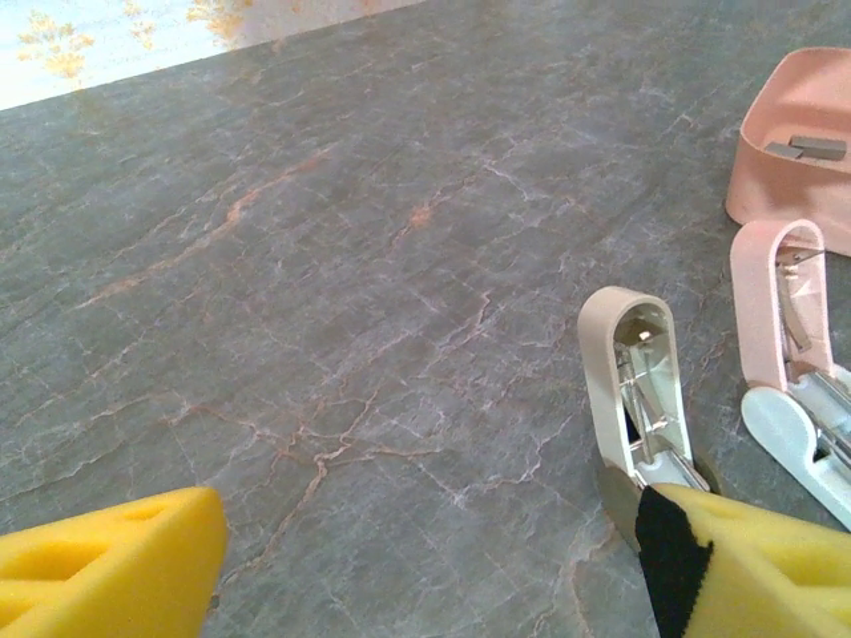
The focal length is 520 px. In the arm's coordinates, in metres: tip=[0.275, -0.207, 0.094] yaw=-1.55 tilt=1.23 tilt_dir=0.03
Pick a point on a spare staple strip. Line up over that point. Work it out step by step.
Spare staple strip: pixel (815, 145)
Going straight down, the gripper lands at: (443, 636)
Gap right in the picture ≈ 0.218 m
Gap up in the picture ≈ 0.235 m
Picture right, in the arm's axes = (cos(yaw), sin(yaw)) = (cos(-1.55), sin(-1.55)) = (0.021, -1.000)
Picture up, in the arm's axes = (-sin(yaw), cos(yaw)) = (1.000, 0.021)
Move = gap right × picture right + gap up × picture up = 0.218 × (0.021, -1.000) + 0.235 × (1.000, 0.021) = (0.240, -0.213) m
Goal = tip + move = (0.275, -0.207) + (0.240, -0.213) = (0.515, -0.420) m
Distance to move = √(0.240² + (-0.213)²) = 0.321 m
Already lined up (within 0.02 m)? 0.321 ≥ 0.02, so no
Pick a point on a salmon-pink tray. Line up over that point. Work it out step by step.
Salmon-pink tray: pixel (785, 186)
Going straight down, the gripper lands at: (443, 636)
Gap right in the picture ≈ 0.160 m
Gap up in the picture ≈ 0.166 m
Picture right, in the arm's axes = (cos(yaw), sin(yaw)) = (cos(-1.55), sin(-1.55)) = (0.021, -1.000)
Picture up, in the arm's axes = (-sin(yaw), cos(yaw)) = (1.000, 0.021)
Move = gap right × picture right + gap up × picture up = 0.160 × (0.021, -1.000) + 0.166 × (1.000, 0.021) = (0.169, -0.157) m
Goal = tip + move = (0.275, -0.207) + (0.169, -0.157) = (0.444, -0.364) m
Distance to move = √(0.169² + (-0.157)²) = 0.231 m
Already lined up (within 0.02 m)? 0.231 ≥ 0.02, so no
